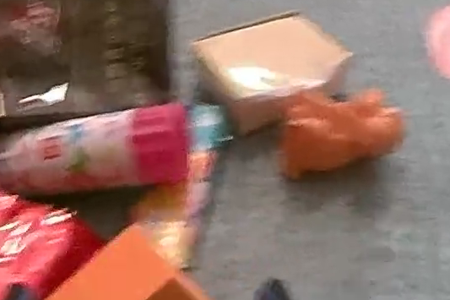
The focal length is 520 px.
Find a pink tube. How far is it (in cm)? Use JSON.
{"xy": [98, 150], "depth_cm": 15.0}
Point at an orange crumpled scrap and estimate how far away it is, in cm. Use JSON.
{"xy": [343, 129], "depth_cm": 15.4}
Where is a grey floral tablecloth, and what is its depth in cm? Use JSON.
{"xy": [444, 277], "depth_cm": 13.9}
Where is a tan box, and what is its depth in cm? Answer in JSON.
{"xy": [271, 66], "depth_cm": 17.7}
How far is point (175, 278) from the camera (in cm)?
9.6
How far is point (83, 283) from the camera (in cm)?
11.3
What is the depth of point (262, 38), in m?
0.188
